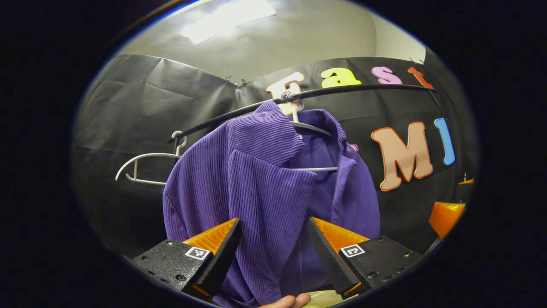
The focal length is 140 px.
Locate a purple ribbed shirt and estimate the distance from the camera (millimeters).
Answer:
(265, 188), 149 millimeters

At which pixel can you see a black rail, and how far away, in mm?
(363, 87), 206 mm

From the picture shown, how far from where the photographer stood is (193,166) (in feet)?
0.464

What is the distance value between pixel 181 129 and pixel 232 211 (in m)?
0.562

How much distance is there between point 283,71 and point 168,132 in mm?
832

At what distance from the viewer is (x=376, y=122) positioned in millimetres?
438

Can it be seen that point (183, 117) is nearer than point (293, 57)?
Yes

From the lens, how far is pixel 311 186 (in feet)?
0.440

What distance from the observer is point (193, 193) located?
0.131 meters

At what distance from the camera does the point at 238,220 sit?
0.123m

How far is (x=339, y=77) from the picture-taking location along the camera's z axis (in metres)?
0.571

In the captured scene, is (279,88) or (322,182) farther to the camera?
(279,88)

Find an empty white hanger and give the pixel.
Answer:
(145,164)

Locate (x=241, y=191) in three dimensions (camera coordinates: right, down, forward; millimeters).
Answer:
(-34, 42, 140)

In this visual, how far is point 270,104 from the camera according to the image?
19.1 centimetres

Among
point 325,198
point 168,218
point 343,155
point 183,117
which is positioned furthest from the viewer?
point 183,117

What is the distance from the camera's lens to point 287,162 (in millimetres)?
150

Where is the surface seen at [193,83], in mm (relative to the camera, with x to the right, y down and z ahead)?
(-461, -481, 584)

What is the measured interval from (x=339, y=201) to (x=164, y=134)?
24.66 inches

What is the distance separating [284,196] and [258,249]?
79mm
